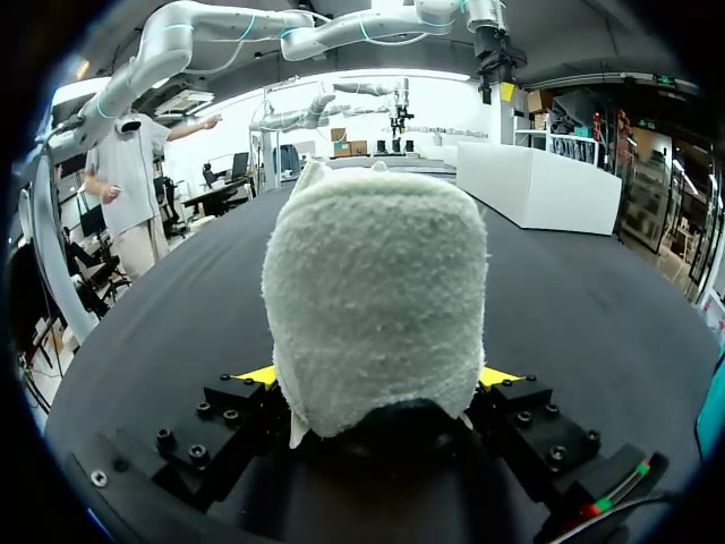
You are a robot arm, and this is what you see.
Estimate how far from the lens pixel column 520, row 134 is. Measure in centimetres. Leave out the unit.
354.2
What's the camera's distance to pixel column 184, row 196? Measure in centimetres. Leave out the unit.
373.8
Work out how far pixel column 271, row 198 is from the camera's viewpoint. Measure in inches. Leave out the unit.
25.6
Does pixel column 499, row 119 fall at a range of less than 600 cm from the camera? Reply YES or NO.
YES
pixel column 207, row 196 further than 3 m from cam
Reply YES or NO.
NO
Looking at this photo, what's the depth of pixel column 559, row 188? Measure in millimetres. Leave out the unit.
303
